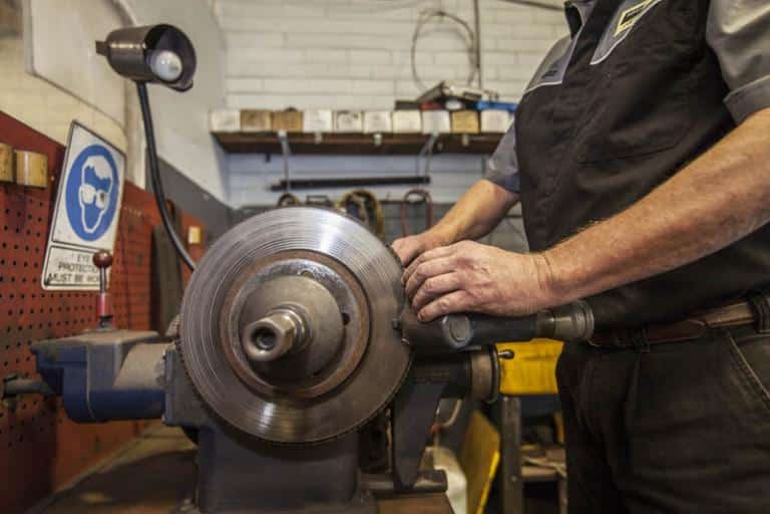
Let's figure out how wide the metal shaft located at (274,335) is. (Unit: m) Digits only.
0.05
Is the wooden shelf located at (356,143) nearer the camera than the metal shaft located at (274,335), or is it the reverse?
metal shaft
